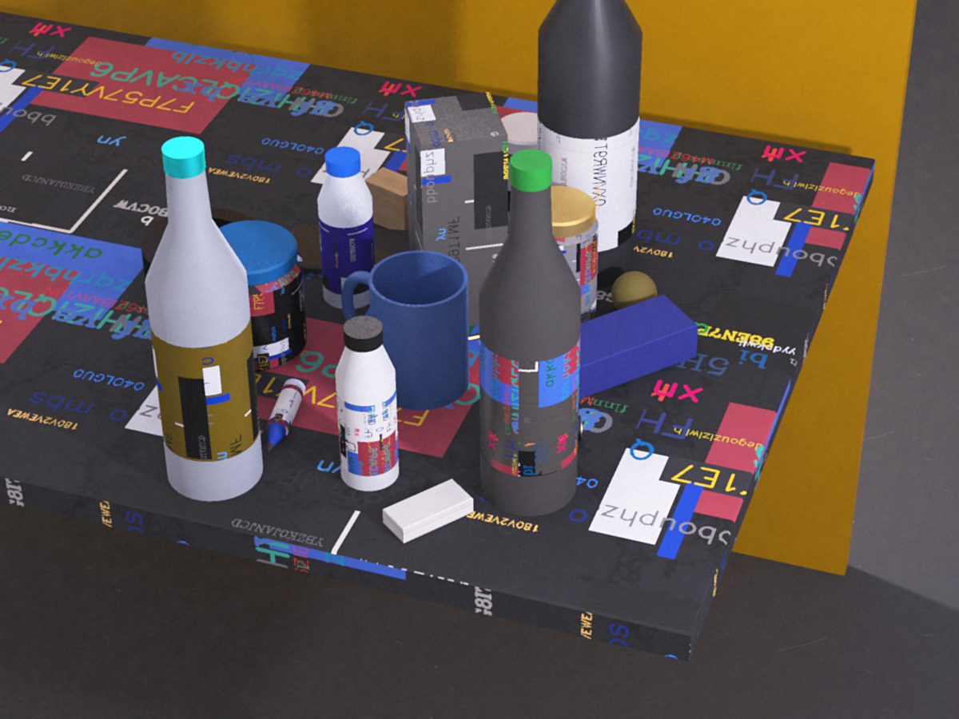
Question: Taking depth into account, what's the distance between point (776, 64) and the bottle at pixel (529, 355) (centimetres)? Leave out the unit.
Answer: 69

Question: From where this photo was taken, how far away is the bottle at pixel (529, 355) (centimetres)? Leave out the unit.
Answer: 165

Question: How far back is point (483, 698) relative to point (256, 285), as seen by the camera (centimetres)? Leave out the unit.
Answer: 58

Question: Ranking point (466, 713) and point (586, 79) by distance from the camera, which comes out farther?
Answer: point (466, 713)

